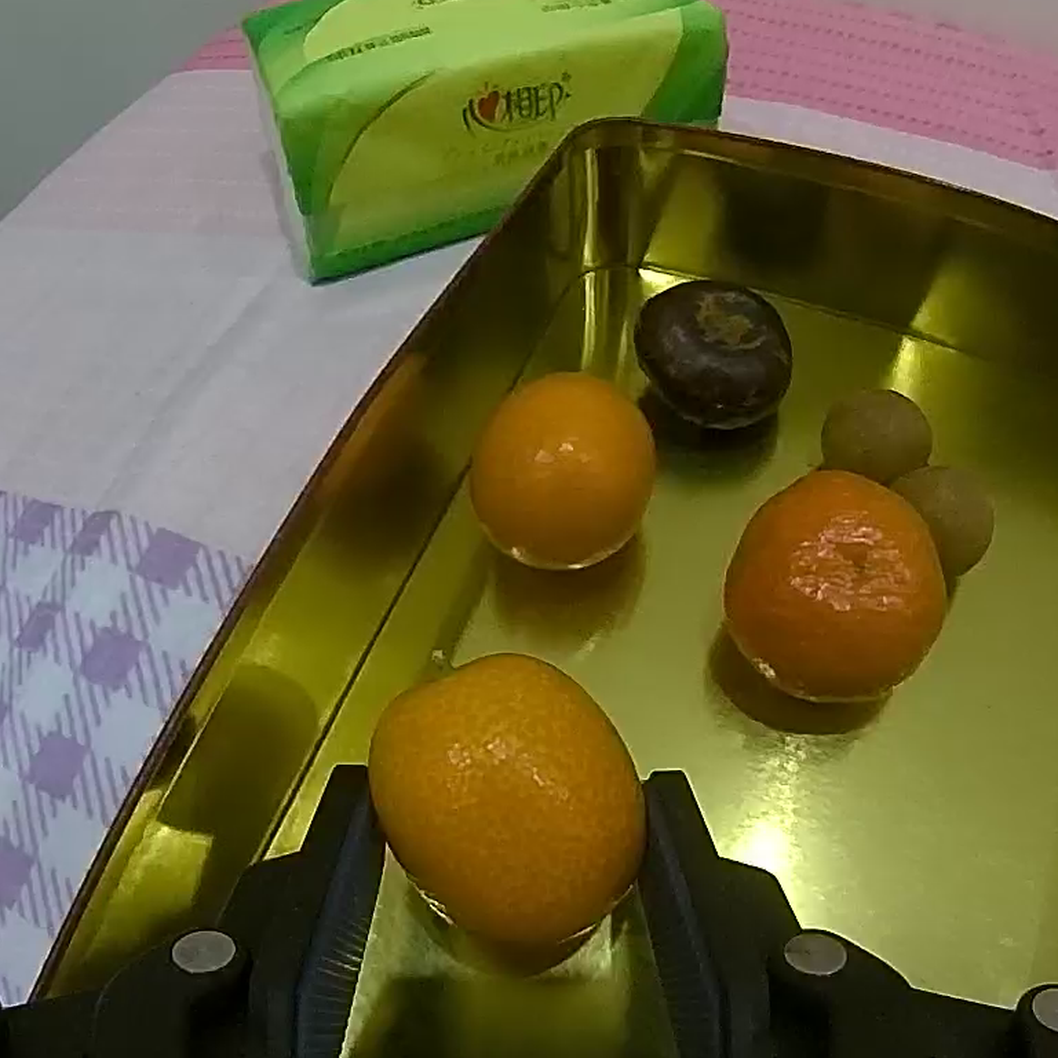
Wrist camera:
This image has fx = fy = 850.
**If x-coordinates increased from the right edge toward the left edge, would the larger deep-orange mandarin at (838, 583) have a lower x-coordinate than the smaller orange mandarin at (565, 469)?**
yes

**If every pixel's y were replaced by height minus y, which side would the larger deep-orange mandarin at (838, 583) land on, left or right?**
right

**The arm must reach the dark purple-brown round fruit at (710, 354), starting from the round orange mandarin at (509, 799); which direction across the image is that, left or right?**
right

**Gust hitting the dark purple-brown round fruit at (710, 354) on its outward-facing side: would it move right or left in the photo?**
left

